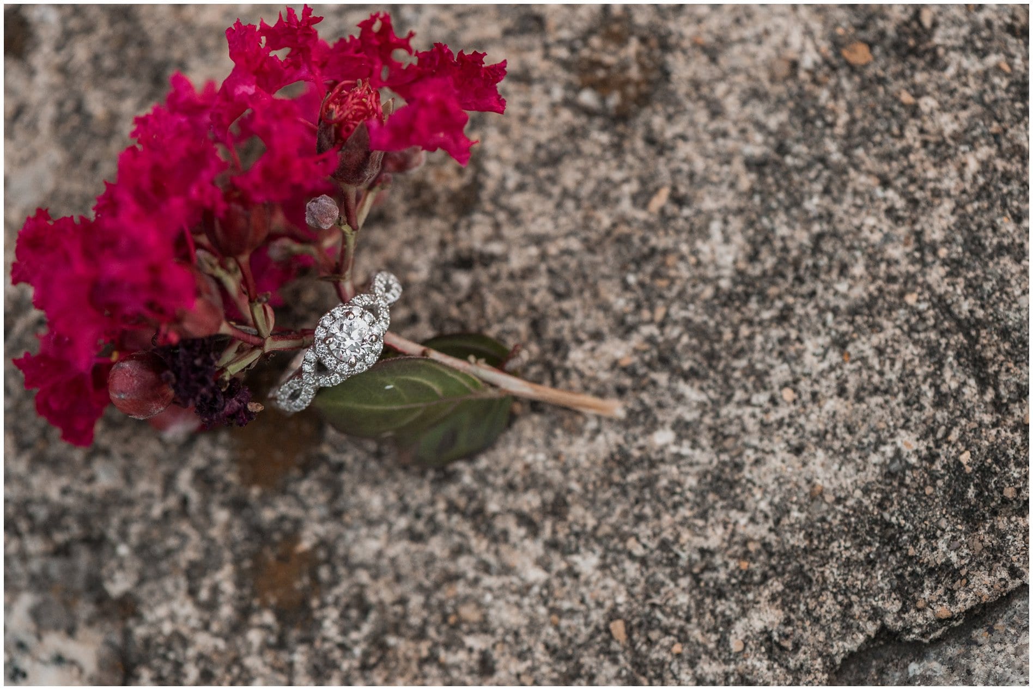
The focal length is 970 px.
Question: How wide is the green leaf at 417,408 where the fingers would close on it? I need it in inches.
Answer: 0.5

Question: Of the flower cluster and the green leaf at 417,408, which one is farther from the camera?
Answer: green leaf

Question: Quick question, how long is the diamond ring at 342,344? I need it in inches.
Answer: 0.8

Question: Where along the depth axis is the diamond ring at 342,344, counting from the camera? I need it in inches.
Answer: 4.4

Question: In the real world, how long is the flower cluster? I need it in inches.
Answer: 2.3

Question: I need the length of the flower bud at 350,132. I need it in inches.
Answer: 0.4

